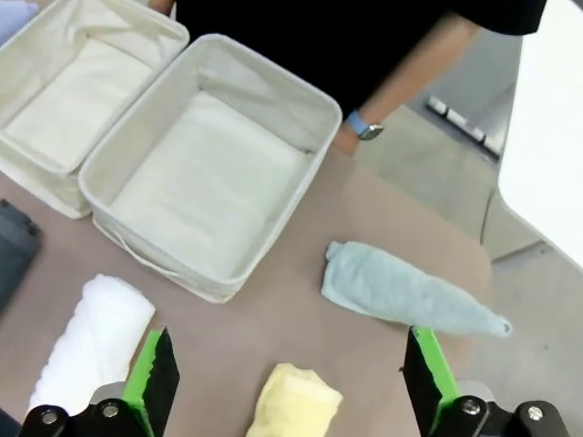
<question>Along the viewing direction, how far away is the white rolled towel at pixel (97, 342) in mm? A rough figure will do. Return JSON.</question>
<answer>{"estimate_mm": 428}</answer>
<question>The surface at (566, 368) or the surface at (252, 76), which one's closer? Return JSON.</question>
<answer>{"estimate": "surface at (252, 76)"}</answer>
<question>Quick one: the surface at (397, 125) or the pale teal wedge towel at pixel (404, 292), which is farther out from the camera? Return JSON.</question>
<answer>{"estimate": "surface at (397, 125)"}</answer>
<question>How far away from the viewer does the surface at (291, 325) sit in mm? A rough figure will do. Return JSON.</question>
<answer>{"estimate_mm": 567}</answer>
